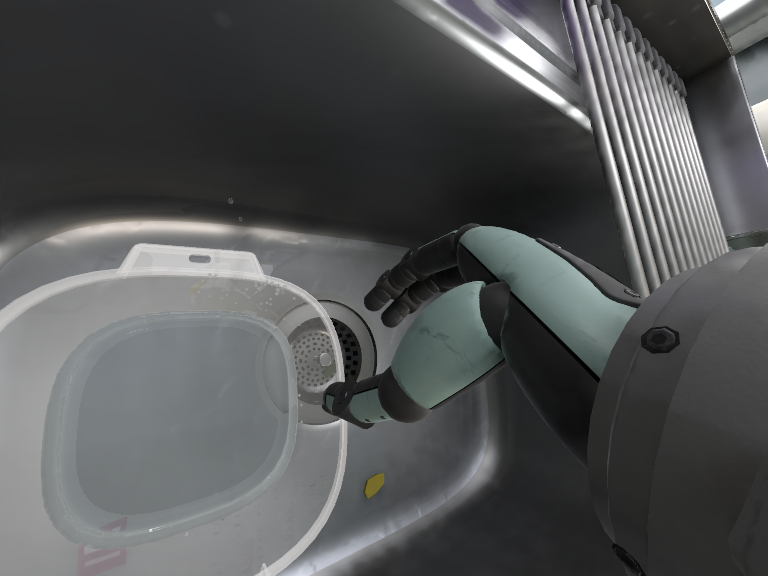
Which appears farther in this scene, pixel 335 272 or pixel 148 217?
pixel 335 272

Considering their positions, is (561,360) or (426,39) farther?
(426,39)

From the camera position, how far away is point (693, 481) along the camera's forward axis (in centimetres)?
3.0

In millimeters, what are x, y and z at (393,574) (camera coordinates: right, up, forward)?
(8, -230, 243)

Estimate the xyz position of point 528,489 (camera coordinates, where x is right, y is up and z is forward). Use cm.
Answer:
(14.8, -20.7, 31.0)

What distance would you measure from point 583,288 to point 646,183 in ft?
0.71

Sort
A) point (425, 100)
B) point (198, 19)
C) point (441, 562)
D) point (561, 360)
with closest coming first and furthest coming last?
point (561, 360)
point (198, 19)
point (425, 100)
point (441, 562)

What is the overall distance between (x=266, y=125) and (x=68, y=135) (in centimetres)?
9.3

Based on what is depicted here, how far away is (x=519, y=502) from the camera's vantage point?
0.994 ft

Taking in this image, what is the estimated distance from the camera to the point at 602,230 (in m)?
0.28

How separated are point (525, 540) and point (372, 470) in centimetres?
14.6

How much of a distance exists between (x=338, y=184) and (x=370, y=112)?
7.2 cm

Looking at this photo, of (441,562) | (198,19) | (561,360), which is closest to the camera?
(561,360)

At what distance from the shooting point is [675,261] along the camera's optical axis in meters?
0.20

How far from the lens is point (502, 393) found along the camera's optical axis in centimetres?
36.7

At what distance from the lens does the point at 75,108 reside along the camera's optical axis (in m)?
0.14

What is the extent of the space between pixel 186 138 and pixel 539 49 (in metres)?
0.20

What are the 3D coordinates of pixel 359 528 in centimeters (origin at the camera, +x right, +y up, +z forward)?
(-2.1, -21.0, 26.4)

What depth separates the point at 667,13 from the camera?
273mm

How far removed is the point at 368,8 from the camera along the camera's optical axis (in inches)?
4.63

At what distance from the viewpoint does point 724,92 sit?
328mm

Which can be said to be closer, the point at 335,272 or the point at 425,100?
the point at 425,100

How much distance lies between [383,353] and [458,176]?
182 mm
